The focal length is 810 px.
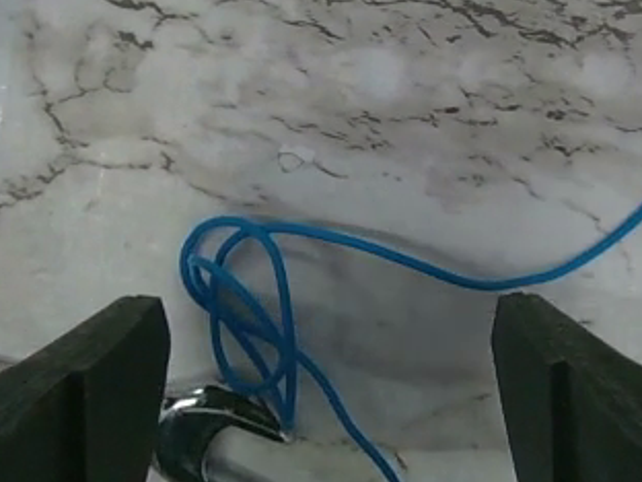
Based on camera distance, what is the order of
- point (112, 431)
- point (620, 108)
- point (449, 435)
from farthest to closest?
point (449, 435) > point (620, 108) > point (112, 431)

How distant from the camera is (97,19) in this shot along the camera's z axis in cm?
15.4

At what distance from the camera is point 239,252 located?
0.538 ft

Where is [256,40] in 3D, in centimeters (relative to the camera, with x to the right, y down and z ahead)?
(-1.2, -3.8, 15.1)

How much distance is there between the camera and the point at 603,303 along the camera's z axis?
158mm

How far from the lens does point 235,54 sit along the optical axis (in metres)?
0.152

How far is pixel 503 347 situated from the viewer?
151mm

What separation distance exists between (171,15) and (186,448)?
88mm

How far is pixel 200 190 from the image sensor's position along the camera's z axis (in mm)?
161

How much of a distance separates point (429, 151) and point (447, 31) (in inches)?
0.89

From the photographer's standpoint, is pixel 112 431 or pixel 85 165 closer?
pixel 112 431

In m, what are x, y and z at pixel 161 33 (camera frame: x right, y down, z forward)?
(-0.030, -0.039, 0.153)

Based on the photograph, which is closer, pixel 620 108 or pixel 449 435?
pixel 620 108

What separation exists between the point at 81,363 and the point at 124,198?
0.061m

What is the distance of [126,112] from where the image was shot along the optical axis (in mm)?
158

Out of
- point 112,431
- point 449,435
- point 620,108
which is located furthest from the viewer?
point 449,435

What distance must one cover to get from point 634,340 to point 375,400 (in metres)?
0.054

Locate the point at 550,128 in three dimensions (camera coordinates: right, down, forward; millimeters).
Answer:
(43, -21, 149)

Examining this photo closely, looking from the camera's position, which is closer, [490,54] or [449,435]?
[490,54]

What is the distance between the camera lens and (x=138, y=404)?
133 millimetres

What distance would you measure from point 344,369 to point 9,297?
0.237ft

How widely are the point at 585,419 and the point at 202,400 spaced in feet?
0.316

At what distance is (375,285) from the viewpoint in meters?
0.163
